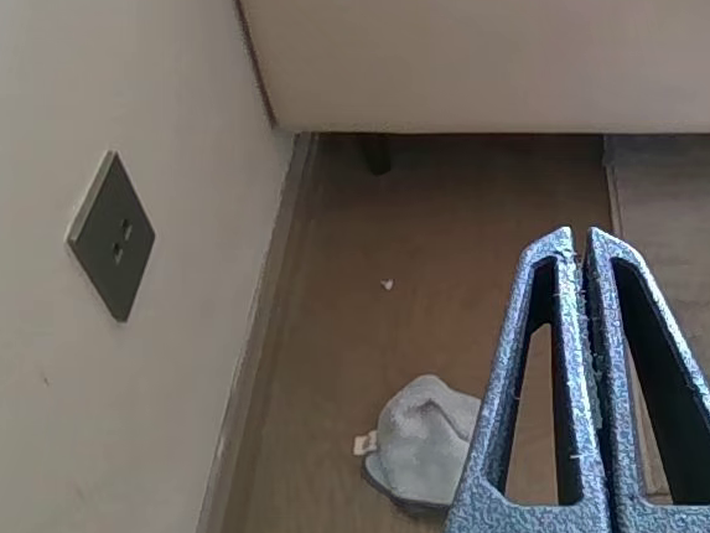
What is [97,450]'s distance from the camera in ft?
1.839

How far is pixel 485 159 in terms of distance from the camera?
110.5 cm

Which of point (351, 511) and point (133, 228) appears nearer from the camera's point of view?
point (133, 228)

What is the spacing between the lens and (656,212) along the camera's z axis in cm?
99.0

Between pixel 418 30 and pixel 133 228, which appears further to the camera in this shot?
pixel 418 30

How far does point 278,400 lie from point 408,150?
1.369 ft

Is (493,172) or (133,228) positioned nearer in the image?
(133,228)

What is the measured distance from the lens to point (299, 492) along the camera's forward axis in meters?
0.823

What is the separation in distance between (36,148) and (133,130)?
0.126 m

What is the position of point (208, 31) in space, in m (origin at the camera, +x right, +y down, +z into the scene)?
(-0.125, -0.208, 0.768)

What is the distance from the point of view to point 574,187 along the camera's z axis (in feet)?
3.434

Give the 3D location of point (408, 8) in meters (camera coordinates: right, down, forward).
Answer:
(0.055, -0.255, 0.819)

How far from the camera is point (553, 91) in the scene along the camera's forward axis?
2.856ft

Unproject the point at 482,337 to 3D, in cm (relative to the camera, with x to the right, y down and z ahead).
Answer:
(14.6, 8.2, 91.2)

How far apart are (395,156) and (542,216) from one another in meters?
0.229

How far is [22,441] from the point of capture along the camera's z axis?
47.9 cm

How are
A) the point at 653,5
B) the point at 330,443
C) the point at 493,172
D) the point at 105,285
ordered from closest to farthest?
the point at 105,285
the point at 653,5
the point at 330,443
the point at 493,172

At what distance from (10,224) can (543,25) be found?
1.807ft

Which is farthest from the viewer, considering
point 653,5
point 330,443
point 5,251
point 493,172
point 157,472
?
point 493,172

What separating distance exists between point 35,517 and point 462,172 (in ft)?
2.410

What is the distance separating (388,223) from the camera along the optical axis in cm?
104.9

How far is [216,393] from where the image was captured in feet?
2.553

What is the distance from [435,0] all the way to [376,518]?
20.18 inches
